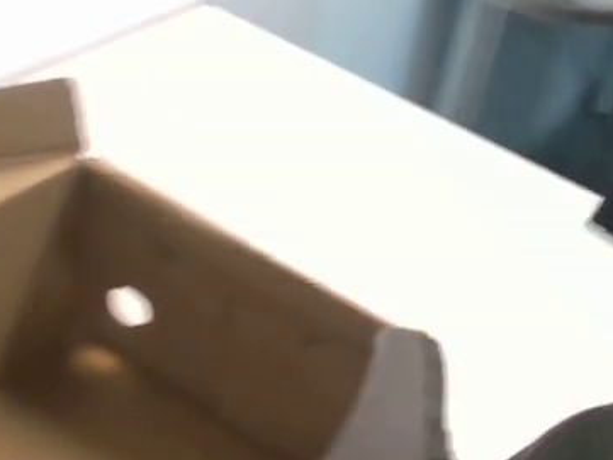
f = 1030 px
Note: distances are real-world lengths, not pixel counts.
From the spot at pixel (x=364, y=228) to the spot at pixel (x=294, y=29) it is 19.0 in.
Between the spot at pixel (x=510, y=286) and the spot at pixel (x=114, y=199), the distance is 12.5 in.
The spot at pixel (x=174, y=291) is at a depth of 22.1 in.
Measured from the camera, the spot at pixel (x=544, y=38) is 62.7 in away.
Checking the spot at pixel (x=294, y=29) against the spot at pixel (x=114, y=199), the farther from the camera turns out to be the spot at pixel (x=294, y=29).
